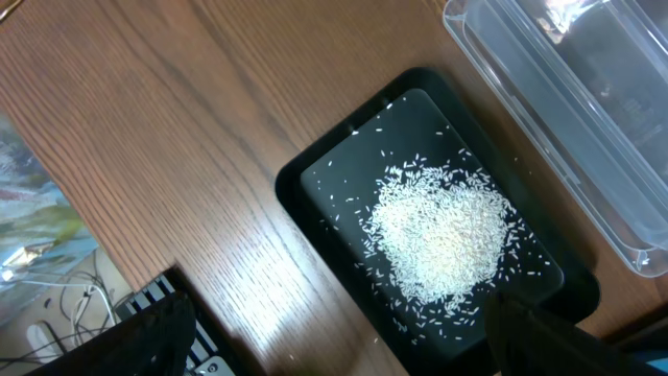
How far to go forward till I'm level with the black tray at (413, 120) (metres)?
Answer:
Approximately 0.267 m.
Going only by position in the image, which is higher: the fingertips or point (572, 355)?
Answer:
The fingertips.
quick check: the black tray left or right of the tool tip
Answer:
Right.
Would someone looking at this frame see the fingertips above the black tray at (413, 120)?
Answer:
No.
